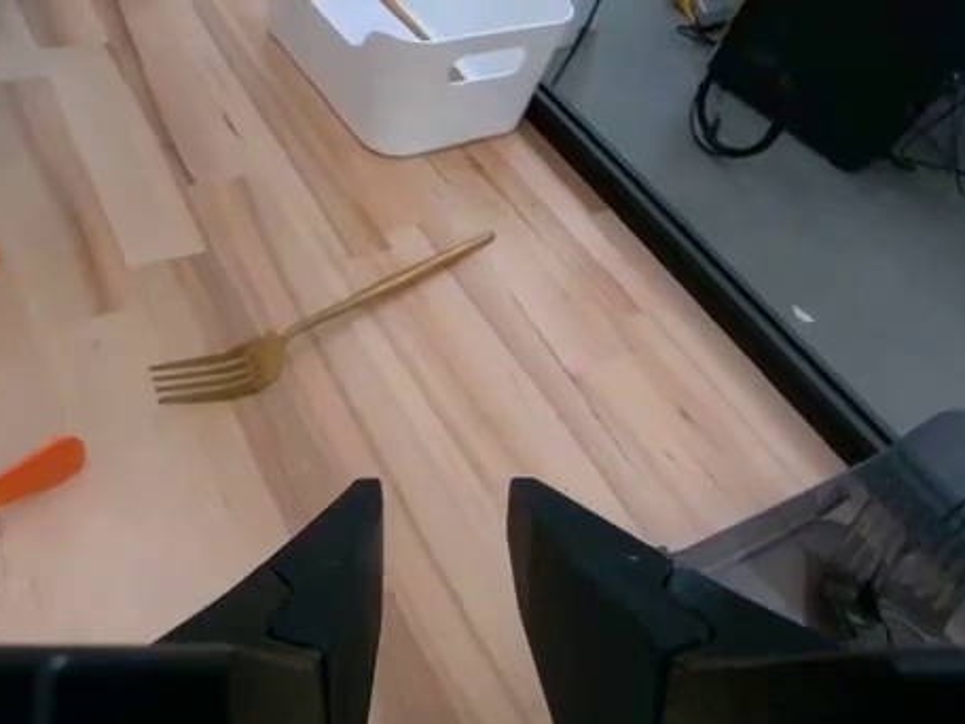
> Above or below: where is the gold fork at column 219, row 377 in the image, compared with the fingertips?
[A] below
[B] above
B
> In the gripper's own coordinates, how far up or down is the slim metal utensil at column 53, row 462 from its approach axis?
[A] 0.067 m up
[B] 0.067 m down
B
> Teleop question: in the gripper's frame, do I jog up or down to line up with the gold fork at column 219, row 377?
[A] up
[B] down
B
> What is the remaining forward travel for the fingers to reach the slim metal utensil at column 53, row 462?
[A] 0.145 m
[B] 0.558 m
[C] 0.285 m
A
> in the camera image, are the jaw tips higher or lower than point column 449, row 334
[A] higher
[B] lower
B
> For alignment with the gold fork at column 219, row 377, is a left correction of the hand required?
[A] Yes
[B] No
A
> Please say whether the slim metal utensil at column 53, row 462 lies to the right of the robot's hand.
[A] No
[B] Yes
A
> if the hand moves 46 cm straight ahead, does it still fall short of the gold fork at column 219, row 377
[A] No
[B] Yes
A
